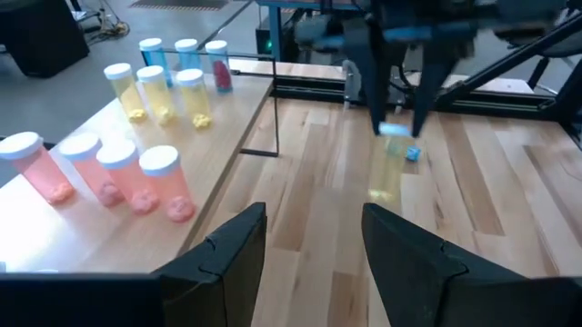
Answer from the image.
Q: Would you be wrong to say the translucent blue bottle at <150, 44> is in neither the centre nor the left of the picture?
A: yes
Q: In a per-half count of items, which half's total, right or left, does the yellow bottle at <118, 72> add to?
A: left
Q: Before grasping, the arm should get the yellow bottle at <118, 72> into the image centre. Should the camera yaw right or left?
A: left
